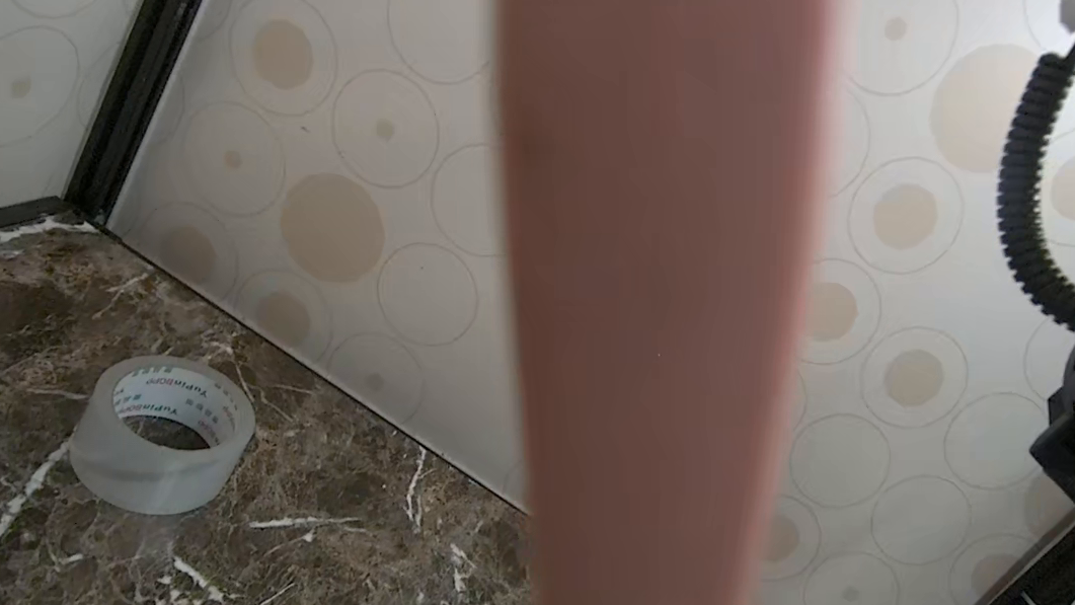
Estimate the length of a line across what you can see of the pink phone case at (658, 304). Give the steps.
True size ≈ 2.0 cm
Edge pixels: (515, 298), (802, 311)
Size in pixels = sqrt((802 - 515)^2 + (311 - 298)^2) = 287 px
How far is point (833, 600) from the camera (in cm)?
76.9
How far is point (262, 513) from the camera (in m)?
0.491
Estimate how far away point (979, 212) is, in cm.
63.8
